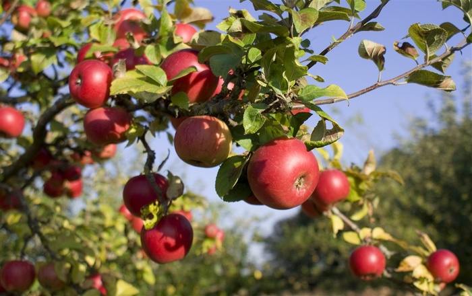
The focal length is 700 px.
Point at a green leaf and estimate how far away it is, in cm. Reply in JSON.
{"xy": [431, 80], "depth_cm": 73.2}
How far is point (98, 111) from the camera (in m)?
0.89
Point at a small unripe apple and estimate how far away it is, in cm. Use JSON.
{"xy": [203, 141], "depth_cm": 74.0}
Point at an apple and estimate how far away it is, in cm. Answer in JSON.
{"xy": [282, 173], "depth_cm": 70.8}
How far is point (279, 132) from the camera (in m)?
0.76
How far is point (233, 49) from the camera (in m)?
0.74
